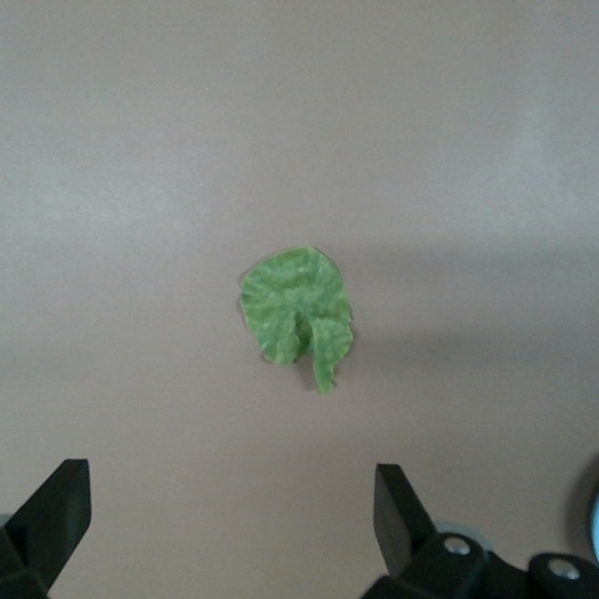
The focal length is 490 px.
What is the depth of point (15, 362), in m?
0.482
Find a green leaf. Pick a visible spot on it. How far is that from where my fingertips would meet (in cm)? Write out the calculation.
Where the fingertips would meet: pixel (232, 487), depth ~ 16.4 cm
Green leaf: pixel (293, 302), depth ~ 47.0 cm
Forward = object depth - fingertip depth = 47.0 - 16.4 = 30.6 cm
Right of the fingertips ~ 4.0 cm
Down from the fingertips ~ -6.5 cm
Total distance = sqrt(forward**2 + right**2 + down**2) = sqrt(30.6**2 + 4.0**2 + (-6.5)**2) = 31.5 cm
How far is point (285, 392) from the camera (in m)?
0.488
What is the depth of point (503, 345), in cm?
48.2
